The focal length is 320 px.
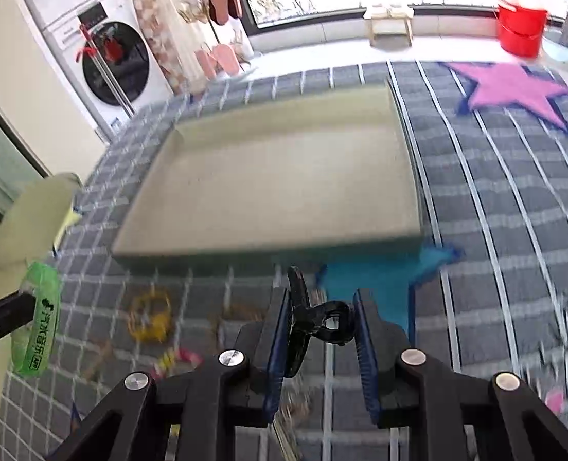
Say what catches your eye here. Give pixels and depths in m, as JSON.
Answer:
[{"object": "black hair clip", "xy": [323, 321], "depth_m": 0.114}, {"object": "blue star", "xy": [379, 279], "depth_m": 0.228}]

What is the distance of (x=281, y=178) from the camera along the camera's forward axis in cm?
31.6

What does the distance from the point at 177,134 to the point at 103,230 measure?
16.4 cm

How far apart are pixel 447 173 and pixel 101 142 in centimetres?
126.3

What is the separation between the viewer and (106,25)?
1230 mm

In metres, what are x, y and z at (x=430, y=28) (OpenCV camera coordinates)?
(0.860, -1.241, 1.486)

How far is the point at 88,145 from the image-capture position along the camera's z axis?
1.037 meters

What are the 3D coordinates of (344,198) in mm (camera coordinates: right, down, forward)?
(54, -29, 279)

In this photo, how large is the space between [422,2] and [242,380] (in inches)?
84.76

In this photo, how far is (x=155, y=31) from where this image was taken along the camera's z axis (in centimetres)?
152.1

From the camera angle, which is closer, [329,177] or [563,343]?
[563,343]

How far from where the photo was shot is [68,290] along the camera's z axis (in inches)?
13.03

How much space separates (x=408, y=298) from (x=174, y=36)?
6.736ft

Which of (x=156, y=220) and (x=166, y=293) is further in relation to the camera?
(x=156, y=220)

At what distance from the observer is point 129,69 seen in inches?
57.83

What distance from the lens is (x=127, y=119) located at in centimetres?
151.4

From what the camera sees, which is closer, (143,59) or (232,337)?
(232,337)

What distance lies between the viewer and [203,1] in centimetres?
140.4
